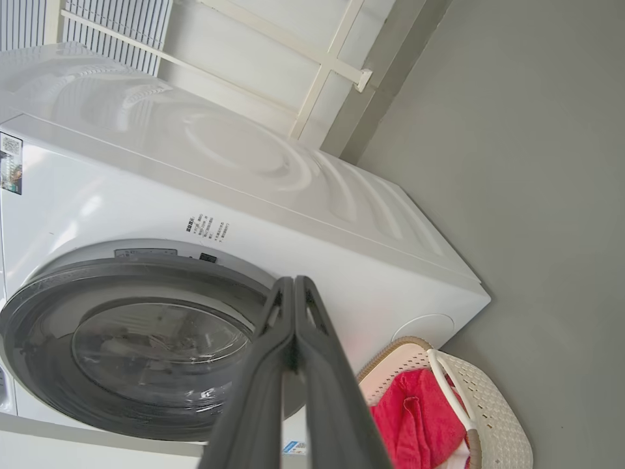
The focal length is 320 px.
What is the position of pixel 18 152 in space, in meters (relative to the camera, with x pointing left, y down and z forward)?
(0.317, -0.090, 0.317)

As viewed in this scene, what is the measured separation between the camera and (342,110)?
4.449ft

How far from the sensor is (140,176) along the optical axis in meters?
0.356

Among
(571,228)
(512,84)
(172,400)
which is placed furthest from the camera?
(512,84)

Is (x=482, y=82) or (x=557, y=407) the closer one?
(x=557, y=407)

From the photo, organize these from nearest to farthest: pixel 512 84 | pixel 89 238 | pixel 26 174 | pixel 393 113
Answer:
pixel 26 174 → pixel 89 238 → pixel 512 84 → pixel 393 113

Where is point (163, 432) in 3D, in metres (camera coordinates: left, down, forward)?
(0.299, 0.397, 0.584)

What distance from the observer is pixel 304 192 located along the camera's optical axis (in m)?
0.559

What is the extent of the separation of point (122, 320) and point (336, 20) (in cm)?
121.7

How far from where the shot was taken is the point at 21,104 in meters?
0.365

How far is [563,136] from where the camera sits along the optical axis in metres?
0.575

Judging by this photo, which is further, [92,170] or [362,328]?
[362,328]

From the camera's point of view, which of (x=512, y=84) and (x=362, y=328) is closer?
(x=362, y=328)

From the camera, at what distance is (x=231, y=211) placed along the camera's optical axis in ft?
1.284

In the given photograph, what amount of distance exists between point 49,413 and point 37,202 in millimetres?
455

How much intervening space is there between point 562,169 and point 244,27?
3.523ft

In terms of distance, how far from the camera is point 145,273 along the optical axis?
1.174ft

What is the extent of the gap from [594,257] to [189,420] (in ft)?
2.398

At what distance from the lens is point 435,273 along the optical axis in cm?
51.7

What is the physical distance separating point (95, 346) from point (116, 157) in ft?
1.058

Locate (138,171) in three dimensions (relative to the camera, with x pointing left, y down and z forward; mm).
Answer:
(202, -73, 359)

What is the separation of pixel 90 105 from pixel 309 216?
36.4 cm

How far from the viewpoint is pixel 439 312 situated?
54.0 centimetres
